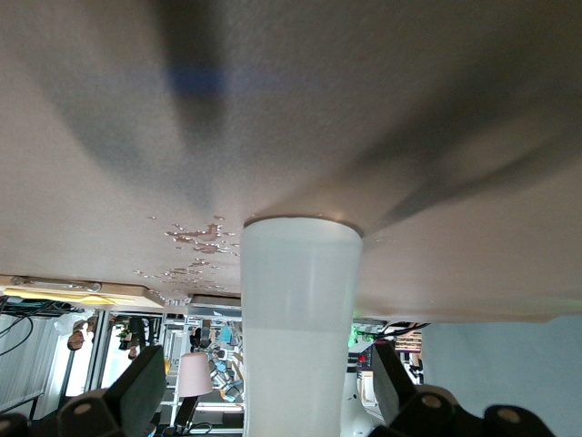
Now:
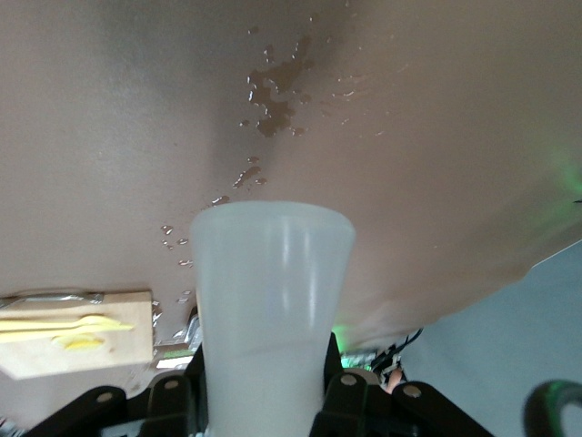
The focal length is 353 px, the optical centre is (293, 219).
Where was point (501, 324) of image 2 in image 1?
[528, 326]
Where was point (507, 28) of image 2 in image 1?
[487, 236]
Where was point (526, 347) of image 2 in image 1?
[546, 356]
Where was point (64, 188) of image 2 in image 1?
[28, 251]
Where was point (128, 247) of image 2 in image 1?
[109, 273]
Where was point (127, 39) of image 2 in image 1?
[23, 211]
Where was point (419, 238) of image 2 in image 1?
[411, 297]
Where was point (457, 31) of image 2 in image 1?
[414, 233]
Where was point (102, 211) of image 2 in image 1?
[72, 260]
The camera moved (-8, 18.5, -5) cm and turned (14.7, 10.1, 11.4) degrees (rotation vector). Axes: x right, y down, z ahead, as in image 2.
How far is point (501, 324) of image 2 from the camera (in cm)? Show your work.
In image 1: (528, 326)
Lens distortion: small
Corrected for the turn = (528, 326) rotated by (-14.7, -10.1, -11.4) degrees = (489, 373)
Disparity in y = 373 − 324 = 49 px
Pixels from centre = 373 − 219 = 154 px
Depth = (focal length × move down − pixels from centre × move ahead) ÷ disparity = (353 × 18.5 − 154 × (-5)) ÷ 49 = (6530.5 − (-770)) ÷ 49 = 7300.5 ÷ 49 = 149.0 cm
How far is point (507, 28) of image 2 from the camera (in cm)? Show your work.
In image 1: (487, 236)
Lens distortion: small
Corrected for the turn = (487, 236) rotated by (-14.7, -10.1, -11.4) degrees = (425, 293)
Disparity in y = 293 − 28 = 265 px
Pixels from centre = 293 − 219 = 74 px
Depth = (focal length × move down − pixels from centre × move ahead) ÷ disparity = (353 × 18.5 − 74 × (-5)) ÷ 265 = (6530.5 − (-370)) ÷ 265 = 6900.5 ÷ 265 = 26.0 cm
